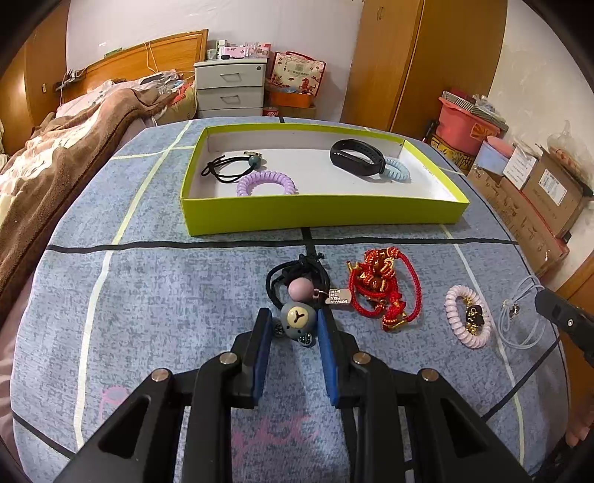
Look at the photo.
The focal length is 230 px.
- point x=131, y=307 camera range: 11.7 cm
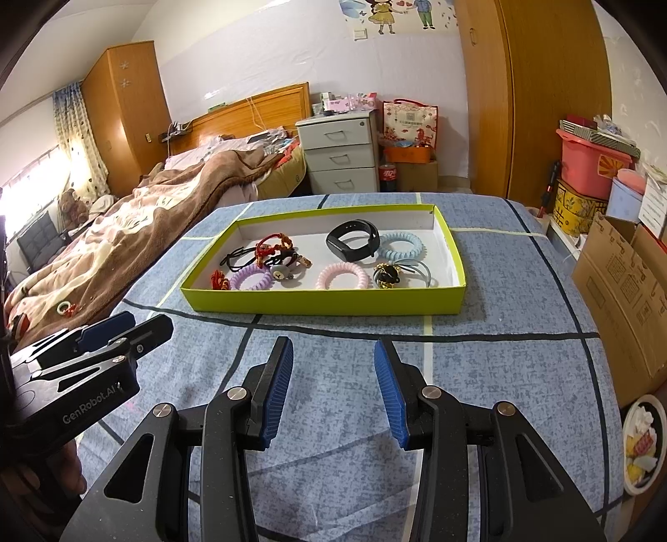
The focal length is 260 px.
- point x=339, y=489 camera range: 11.5 cm
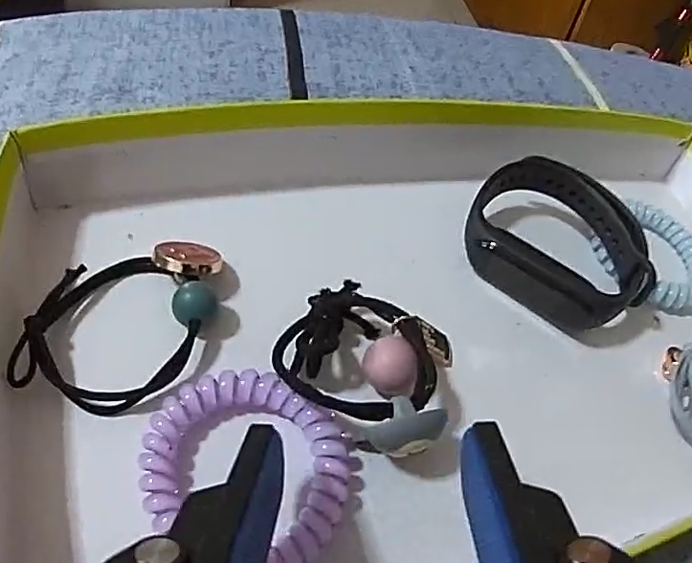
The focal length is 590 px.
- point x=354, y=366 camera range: 16.2 cm
